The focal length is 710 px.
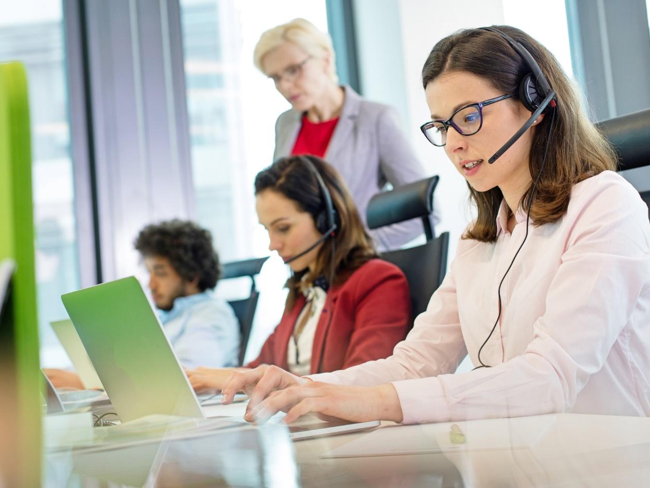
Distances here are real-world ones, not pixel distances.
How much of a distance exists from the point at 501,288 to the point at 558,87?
323mm

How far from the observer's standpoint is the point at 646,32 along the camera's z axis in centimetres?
239

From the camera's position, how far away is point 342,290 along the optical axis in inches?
65.5

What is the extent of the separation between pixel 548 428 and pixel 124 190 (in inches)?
111

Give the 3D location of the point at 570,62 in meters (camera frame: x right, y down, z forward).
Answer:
(0.87, -0.65, 2.55)

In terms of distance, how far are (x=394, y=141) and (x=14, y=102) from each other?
1976mm

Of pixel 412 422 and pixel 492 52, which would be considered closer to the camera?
pixel 412 422

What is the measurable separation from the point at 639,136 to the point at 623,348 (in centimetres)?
40

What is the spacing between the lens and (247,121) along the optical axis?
3.40 m

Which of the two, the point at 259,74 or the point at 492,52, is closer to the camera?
the point at 492,52

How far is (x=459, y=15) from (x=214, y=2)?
1252 mm

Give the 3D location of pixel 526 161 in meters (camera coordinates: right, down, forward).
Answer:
(0.32, -0.13, 1.13)

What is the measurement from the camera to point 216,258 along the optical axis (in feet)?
8.73

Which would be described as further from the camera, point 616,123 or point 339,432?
point 616,123

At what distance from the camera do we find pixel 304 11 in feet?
11.6

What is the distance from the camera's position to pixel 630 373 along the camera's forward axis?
3.14 feet

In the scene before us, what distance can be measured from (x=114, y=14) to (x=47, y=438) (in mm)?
3071

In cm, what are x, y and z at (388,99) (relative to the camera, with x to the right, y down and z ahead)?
(28, -64, 317)

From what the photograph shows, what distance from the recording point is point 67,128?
126 inches

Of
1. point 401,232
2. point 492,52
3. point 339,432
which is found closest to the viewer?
point 339,432

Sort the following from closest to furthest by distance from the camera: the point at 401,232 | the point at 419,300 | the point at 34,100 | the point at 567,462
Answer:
the point at 567,462 < the point at 419,300 < the point at 401,232 < the point at 34,100

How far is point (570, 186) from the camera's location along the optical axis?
3.42 feet

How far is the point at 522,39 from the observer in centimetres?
113
